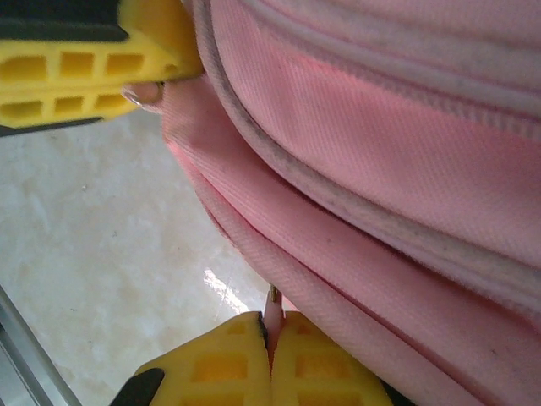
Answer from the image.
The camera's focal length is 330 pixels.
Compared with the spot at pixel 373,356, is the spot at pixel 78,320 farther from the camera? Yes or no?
Yes.
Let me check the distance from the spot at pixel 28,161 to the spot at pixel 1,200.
About 3.4 centimeters.
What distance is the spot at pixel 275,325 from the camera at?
About 8.2 centimeters.
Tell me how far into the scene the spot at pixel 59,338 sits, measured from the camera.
About 18.8 centimeters.
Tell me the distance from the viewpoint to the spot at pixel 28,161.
About 21.5 centimeters.
